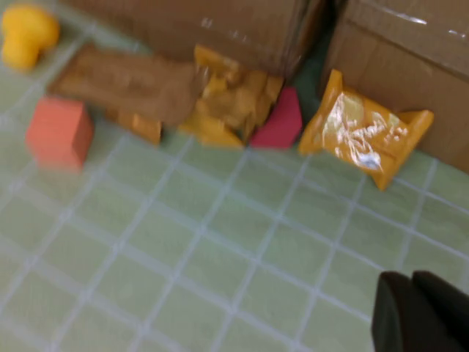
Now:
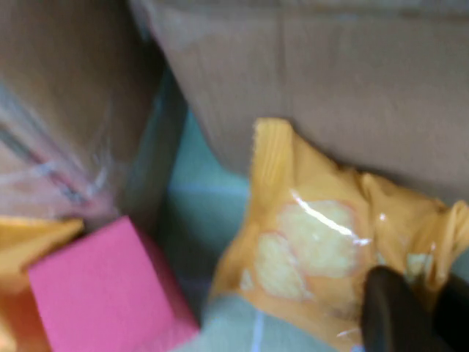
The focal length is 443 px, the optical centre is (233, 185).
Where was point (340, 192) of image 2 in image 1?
[362, 104]
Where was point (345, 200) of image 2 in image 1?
[363, 107]
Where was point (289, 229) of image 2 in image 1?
[340, 111]
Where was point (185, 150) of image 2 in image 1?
[295, 82]
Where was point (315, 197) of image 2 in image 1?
[353, 103]
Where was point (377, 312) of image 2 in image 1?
on the gripper
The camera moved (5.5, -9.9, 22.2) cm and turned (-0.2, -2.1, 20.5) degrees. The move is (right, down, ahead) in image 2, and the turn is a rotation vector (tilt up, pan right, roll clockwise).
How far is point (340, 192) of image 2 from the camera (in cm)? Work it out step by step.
In image 1: (362, 104)
Lens distortion: small
Corrected for the turn = (362, 104) rotated by (0.2, 2.1, -20.5) degrees = (342, 58)
Disparity in y = 58 − 192 = -134 px
Pixels from centre = 58 − 185 = -127 px
Depth = (focal length × move down − pixels from centre × move ahead) / disparity = (443 × (-9.9) − (-127) × 22.2) / (-134) = (-4385.7 − (-2819.4)) / (-134) = -1566.3 / (-134) = 11.7 cm
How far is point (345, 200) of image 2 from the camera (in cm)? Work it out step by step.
In image 1: (363, 107)
Lens distortion: small
Corrected for the turn = (363, 107) rotated by (0.2, 2.1, -20.5) degrees = (344, 61)
Disparity in y = 61 − 200 = -139 px
Pixels from centre = 61 − 185 = -124 px
Depth = (focal length × move down − pixels from centre × move ahead) / disparity = (443 × (-9.9) − (-124) × 22.2) / (-139) = (-4385.7 − (-2752.8)) / (-139) = -1632.9 / (-139) = 11.7 cm
